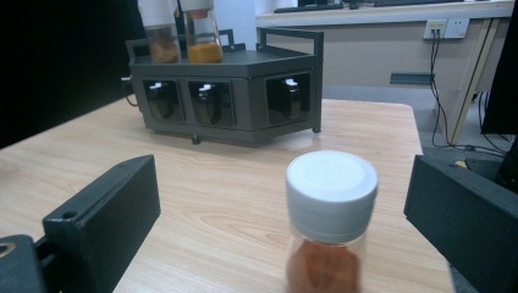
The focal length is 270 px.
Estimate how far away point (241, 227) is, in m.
0.36
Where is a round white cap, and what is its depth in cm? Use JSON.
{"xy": [331, 178], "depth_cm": 18.5}
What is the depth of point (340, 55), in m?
1.70
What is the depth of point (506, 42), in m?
1.18
